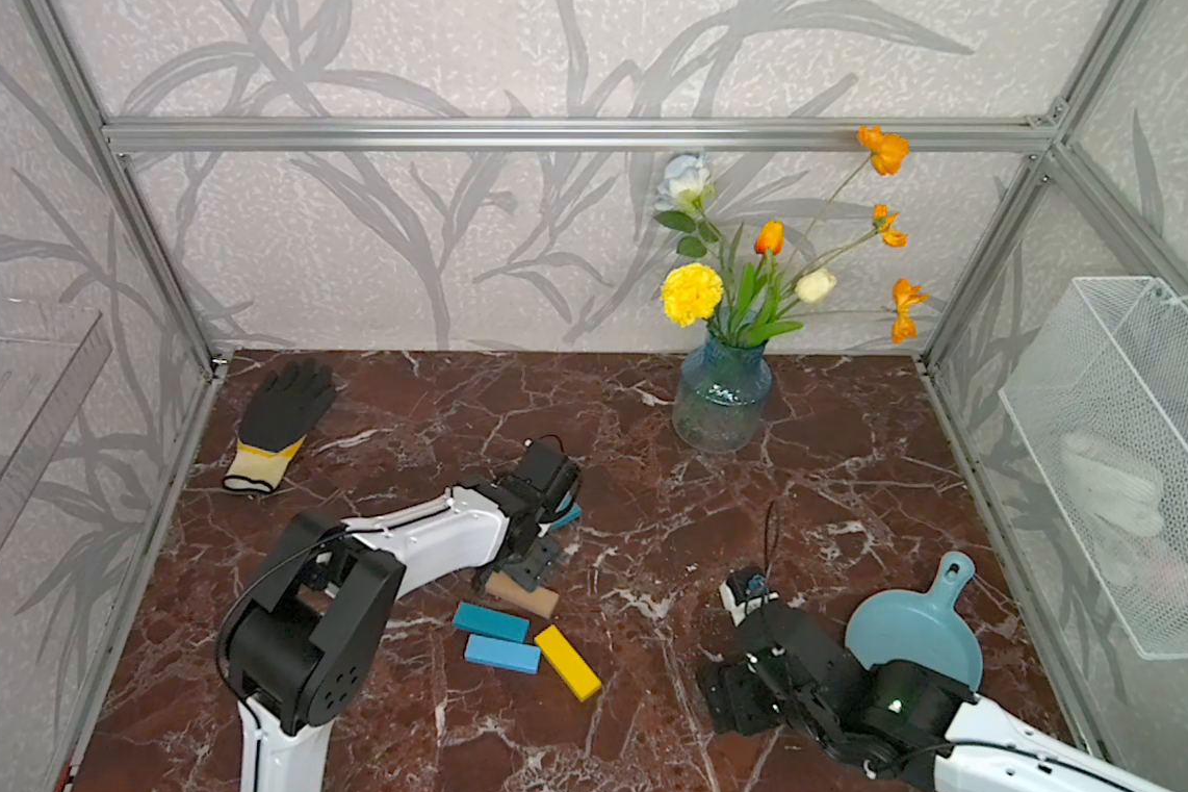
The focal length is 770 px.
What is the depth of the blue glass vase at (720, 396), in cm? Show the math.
Opposite edges: (679, 387), (762, 405)
Real span ≈ 11.2 cm
Span in pixels = sqrt((762 - 679)^2 + (405 - 387)^2) = 85 px
Distance from the camera = focal length * real span / span in pixels = 770 * 11.2 / 85 = 101.5 cm
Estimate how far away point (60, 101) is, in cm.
90.3
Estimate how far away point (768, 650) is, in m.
0.62
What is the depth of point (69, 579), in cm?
93.0
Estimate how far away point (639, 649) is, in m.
0.93
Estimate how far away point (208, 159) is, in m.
1.01
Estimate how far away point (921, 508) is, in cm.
106.0
